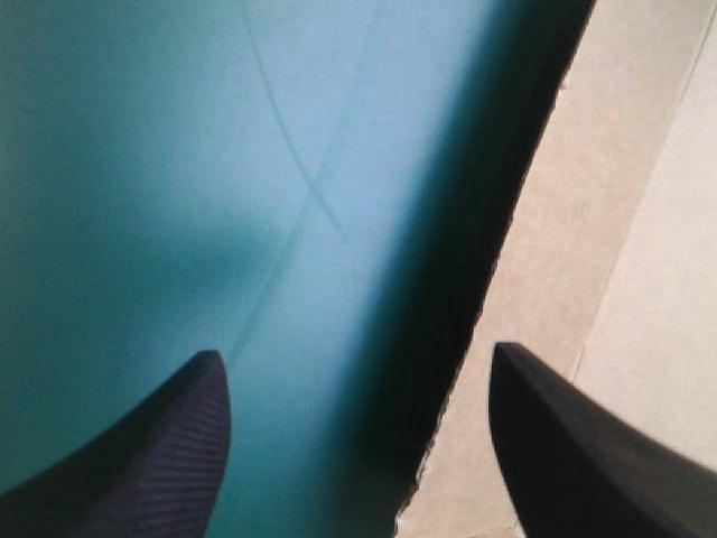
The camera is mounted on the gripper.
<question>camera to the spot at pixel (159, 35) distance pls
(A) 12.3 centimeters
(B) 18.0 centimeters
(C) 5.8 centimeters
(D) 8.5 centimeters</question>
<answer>B</answer>
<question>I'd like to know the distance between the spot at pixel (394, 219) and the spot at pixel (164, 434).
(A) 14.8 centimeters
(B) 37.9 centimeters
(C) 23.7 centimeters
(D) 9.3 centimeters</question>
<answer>A</answer>
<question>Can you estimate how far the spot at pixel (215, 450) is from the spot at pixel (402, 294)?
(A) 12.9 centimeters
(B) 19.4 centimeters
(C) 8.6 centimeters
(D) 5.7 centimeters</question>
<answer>A</answer>
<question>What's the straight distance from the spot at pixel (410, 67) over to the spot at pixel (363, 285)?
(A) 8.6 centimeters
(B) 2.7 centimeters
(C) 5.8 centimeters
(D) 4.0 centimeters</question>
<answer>A</answer>
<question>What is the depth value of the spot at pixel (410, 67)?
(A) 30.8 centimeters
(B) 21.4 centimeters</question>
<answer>B</answer>
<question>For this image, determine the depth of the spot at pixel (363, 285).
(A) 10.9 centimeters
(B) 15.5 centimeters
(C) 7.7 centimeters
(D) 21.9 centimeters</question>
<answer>D</answer>
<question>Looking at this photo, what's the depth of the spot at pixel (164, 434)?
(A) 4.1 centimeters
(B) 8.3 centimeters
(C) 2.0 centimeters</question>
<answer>B</answer>
